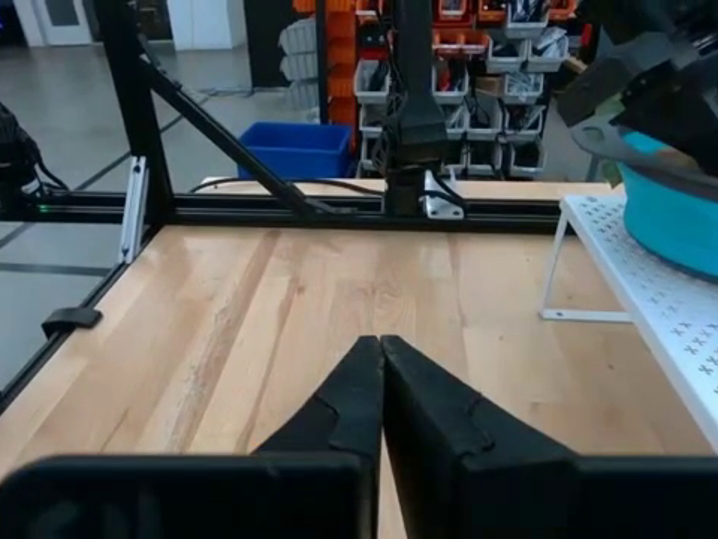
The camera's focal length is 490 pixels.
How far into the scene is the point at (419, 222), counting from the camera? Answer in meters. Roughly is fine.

I'd estimate 0.69 meters.

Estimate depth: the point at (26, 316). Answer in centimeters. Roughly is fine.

Estimated at 191 centimeters.

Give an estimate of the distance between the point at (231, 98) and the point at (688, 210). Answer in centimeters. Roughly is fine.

It's about 445 centimeters.

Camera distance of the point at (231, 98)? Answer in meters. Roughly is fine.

Close to 4.27 meters.

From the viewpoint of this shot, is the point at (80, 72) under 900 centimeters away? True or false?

true

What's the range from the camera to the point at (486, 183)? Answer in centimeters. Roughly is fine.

Its depth is about 83 centimeters.

